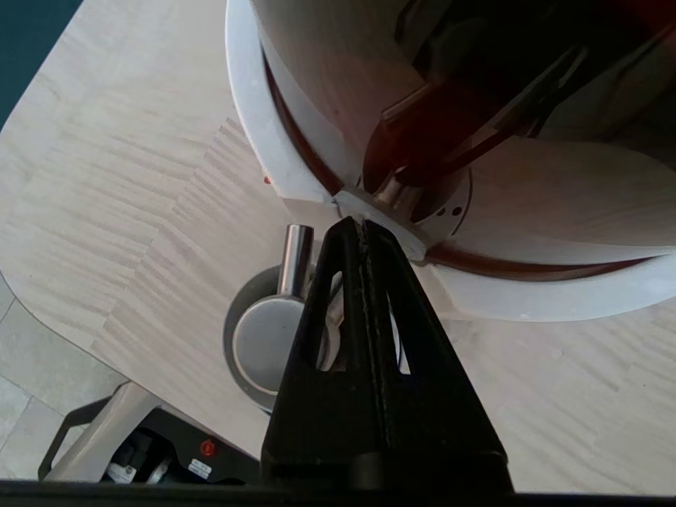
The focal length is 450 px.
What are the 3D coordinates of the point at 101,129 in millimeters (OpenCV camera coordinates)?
(-217, -114, 408)

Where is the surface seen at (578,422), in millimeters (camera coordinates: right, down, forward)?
(190, 133, 366)

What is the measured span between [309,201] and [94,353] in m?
0.325

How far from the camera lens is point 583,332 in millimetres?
375

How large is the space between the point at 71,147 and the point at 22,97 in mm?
72

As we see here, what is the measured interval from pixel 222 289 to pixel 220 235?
1.83 inches

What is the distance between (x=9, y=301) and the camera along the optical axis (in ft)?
3.832

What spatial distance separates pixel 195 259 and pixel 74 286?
111 mm

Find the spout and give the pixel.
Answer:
(293, 254)

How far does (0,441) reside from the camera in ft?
3.690

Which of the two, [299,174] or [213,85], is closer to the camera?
[299,174]

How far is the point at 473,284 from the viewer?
0.143 metres

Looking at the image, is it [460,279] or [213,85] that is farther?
[213,85]

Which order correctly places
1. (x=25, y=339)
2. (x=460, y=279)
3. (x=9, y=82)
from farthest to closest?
(x=25, y=339)
(x=9, y=82)
(x=460, y=279)

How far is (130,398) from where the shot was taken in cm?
88.2

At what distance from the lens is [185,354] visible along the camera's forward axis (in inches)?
14.97

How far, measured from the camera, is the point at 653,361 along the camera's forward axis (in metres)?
0.371

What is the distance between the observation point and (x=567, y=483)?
359 mm
